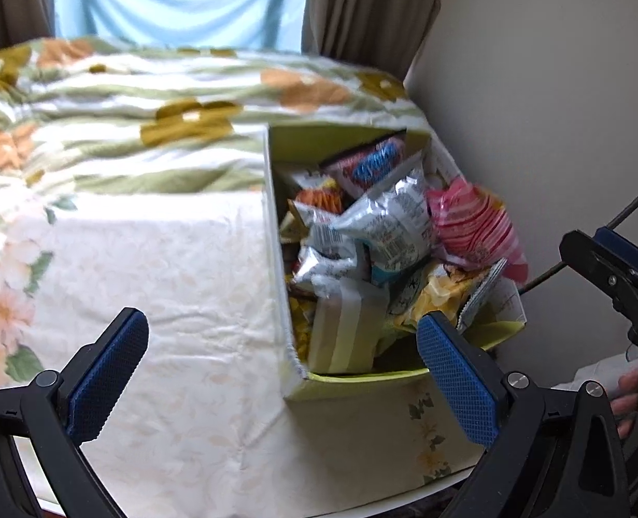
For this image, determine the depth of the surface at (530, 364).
The surface at (530, 364) has a depth from the camera of 784 millimetres.
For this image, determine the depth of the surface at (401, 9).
The surface at (401, 9) has a depth from the camera of 1069 millimetres.
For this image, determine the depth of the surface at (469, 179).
The surface at (469, 179) has a depth from the camera of 1043 millimetres.
